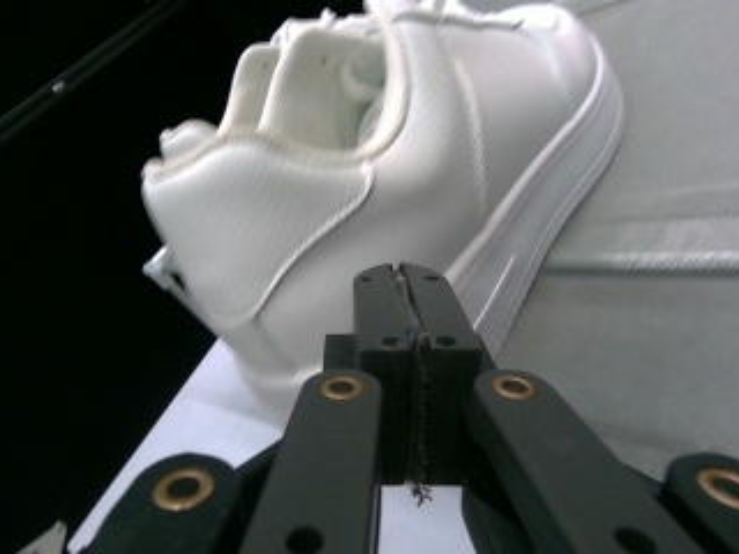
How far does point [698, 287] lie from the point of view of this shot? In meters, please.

0.362 m

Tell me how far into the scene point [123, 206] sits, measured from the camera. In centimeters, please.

116.3 cm

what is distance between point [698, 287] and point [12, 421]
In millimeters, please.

1219 mm

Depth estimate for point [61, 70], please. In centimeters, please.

107.7 cm

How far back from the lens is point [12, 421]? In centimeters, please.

102.0 cm

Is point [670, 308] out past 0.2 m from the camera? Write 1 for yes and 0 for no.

1

